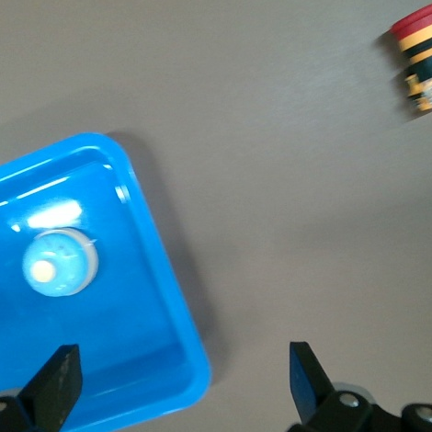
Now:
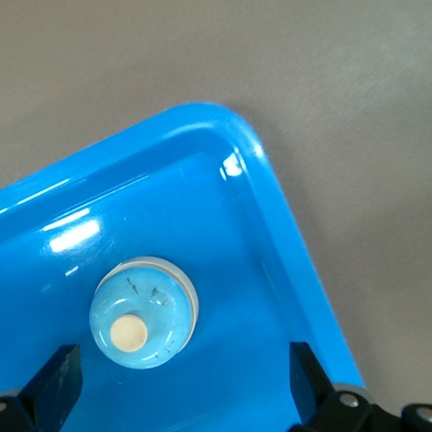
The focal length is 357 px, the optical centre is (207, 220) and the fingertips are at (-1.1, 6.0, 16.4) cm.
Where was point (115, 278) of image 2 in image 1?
[39, 239]
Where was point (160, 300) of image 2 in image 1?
[65, 253]
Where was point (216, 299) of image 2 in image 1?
[109, 257]
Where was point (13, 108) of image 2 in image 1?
out of view
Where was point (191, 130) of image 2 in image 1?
[88, 150]
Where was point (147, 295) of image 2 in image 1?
[57, 250]
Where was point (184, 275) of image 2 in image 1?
[87, 240]
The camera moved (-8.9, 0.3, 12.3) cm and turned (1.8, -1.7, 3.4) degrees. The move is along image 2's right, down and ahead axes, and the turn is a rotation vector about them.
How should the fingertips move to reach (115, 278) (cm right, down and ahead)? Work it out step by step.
In image 1: (39, 239)
Lens distortion: small
Without the rotation = (39, 239) rotated by (-1.8, 1.7, -3.4) degrees = (53, 259)
Shift in x = 53 - 115 = -62 px
Pixels from centre = 53 - 207 = -154 px
Depth = (focal length · move right - pixels from centre · move ahead) / shift = (357 · (-8.9) - (-154) · 12.3) / (-62) = (-3177.3 - (-1894.2)) / (-62) = -1283.1 / (-62) = 20.7 cm
Right of the camera = (x - centre x) · depth / focal length = (115 - 207) · 20.7 / 357 = -5.3 cm
Down from the camera = (y - centre y) · depth / focal length = (278 - 220) · 20.7 / 357 = 3.4 cm
From the fingertips = (right, down, depth) - fingertips = (-5.3, 3.4, 20.7) - (-1.1, 6.0, 16.4) = (-4.2, -2.6, 4.3) cm
Between the fingers? no
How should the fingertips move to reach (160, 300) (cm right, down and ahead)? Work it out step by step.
In image 1: (65, 253)
Lens distortion: small
Without the rotation = (65, 253) rotated by (-1.8, 1.7, -3.4) degrees = (79, 272)
Shift in x = 79 - 160 = -81 px
Pixels from centre = 79 - 207 = -128 px
Depth = (focal length · move right - pixels from centre · move ahead) / shift = (357 · (-8.9) - (-128) · 12.3) / (-81) = (-3177.3 - (-1574.4)) / (-81) = -1602.9 / (-81) = 19.8 cm
Right of the camera = (x - centre x) · depth / focal length = (160 - 207) · 19.8 / 357 = -2.6 cm
Down from the camera = (y - centre y) · depth / focal length = (300 - 220) · 19.8 / 357 = 4.4 cm
From the fingertips = (right, down, depth) - fingertips = (-2.6, 4.4, 19.8) - (-1.1, 6.0, 16.4) = (-1.5, -1.6, 3.4) cm
Between the fingers? no
